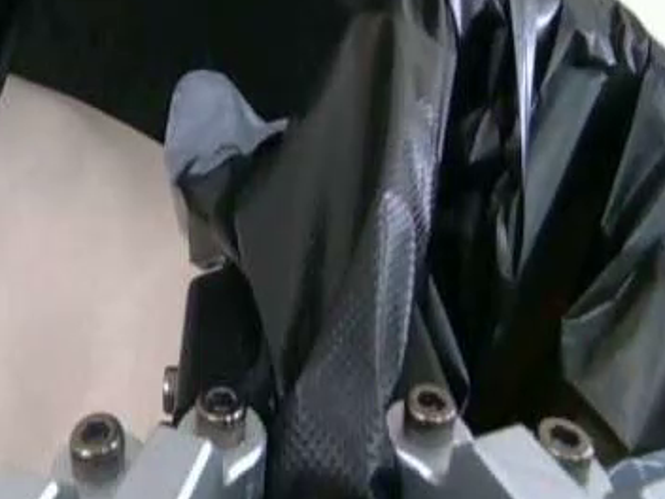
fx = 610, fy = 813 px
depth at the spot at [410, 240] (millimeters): 108
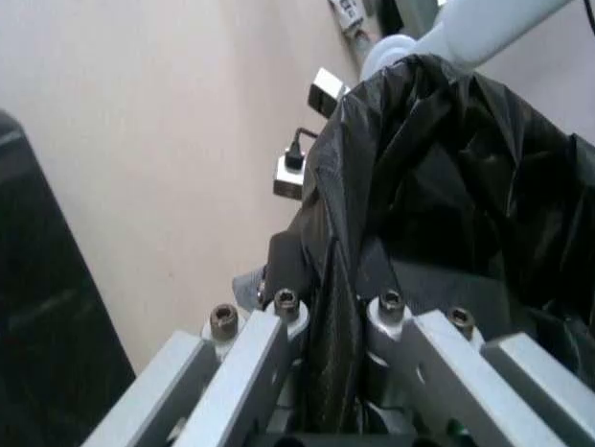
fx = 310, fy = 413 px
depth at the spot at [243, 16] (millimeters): 750
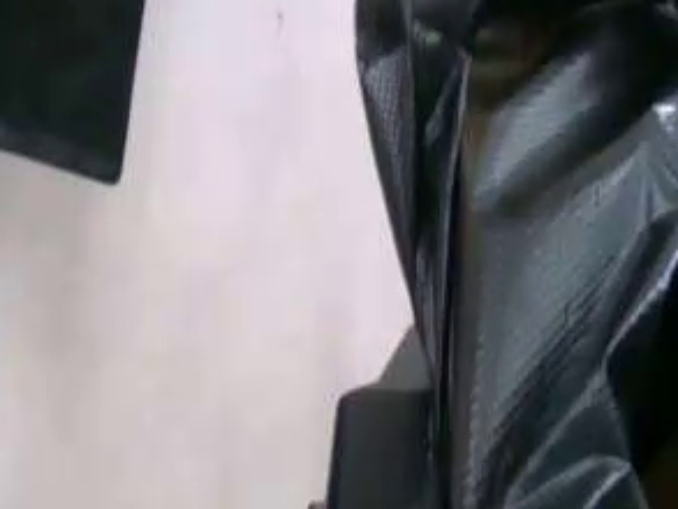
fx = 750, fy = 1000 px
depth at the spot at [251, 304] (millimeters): 541
